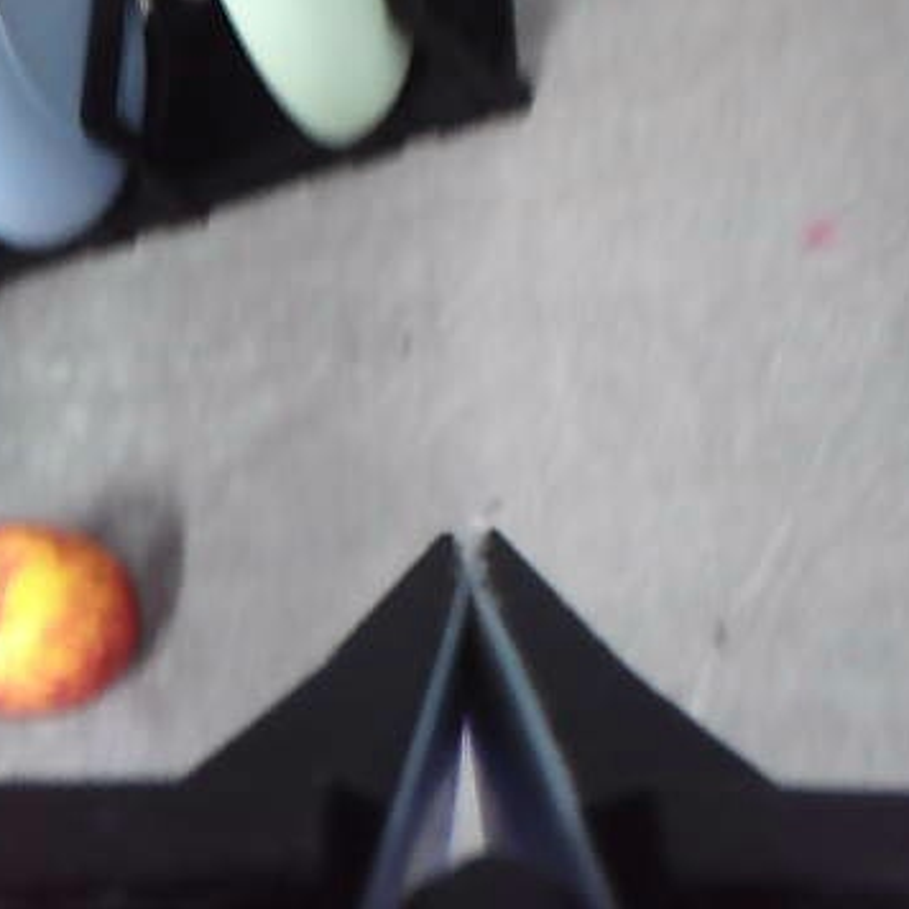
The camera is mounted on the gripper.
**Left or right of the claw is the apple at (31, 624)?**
Aligning the TCP with the apple at (31, 624) requires a shift to the left.

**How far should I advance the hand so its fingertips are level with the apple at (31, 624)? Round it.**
Moving straight along its axis, the tool tip reaches the level of the apple at (31, 624) after 0.24 m.

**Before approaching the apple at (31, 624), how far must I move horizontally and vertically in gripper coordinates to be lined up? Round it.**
To center the apple at (31, 624) on the tool axis, the gripper moves 0.16 m left and 0.18 m down.

